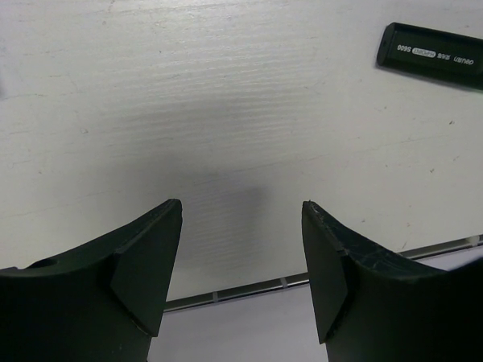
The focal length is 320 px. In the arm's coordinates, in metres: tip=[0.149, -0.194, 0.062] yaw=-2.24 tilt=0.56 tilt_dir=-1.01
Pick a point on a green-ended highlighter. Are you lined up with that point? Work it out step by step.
Green-ended highlighter: pixel (452, 58)
Going straight down, the gripper lands at: (226, 169)
Error right in the picture ≈ 0.129 m
Error up in the picture ≈ 0.066 m
Picture right, in the arm's axes = (cos(yaw), sin(yaw)) = (cos(-2.24), sin(-2.24)) = (-0.620, -0.784)
Picture up, in the arm's axes = (-sin(yaw), cos(yaw)) = (0.784, -0.620)
Move = error right × picture right + error up × picture up = 0.129 × (-0.620, -0.784) + 0.066 × (0.784, -0.620) = (-0.028, -0.142) m
Goal = tip + move = (0.149, -0.194) + (-0.028, -0.142) = (0.121, -0.336) m
Distance to move = √((-0.028)² + (-0.142)²) = 0.145 m
Lined up (within 0.02 m)? 0.145 ≥ 0.02, so no
